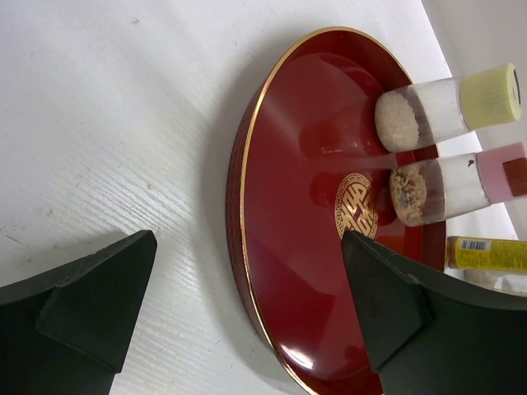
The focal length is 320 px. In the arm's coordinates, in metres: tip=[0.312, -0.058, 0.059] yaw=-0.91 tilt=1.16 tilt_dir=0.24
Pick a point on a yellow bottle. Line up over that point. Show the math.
Yellow bottle: at (486, 253)
Going straight down, the gripper lands at: (193, 238)
Error right in the picture ≈ 0.374 m
Error up in the picture ≈ -0.021 m
Picture right, in the arm's axes = (cos(yaw), sin(yaw)) = (cos(-0.91), sin(-0.91)) = (0.614, -0.790)
Picture up, in the arm's axes = (-sin(yaw), cos(yaw)) = (0.790, 0.614)
Move = error right × picture right + error up × picture up = 0.374 × (0.614, -0.790) + (-0.021) × (0.790, 0.614) = (0.213, -0.308) m
Goal = tip + move = (0.312, -0.058) + (0.213, -0.308) = (0.525, -0.366) m
Length of the move = √(0.213² + (-0.308)²) = 0.374 m
Lined up to begin with (within 0.02 m)? 0.374 ≥ 0.02, so no
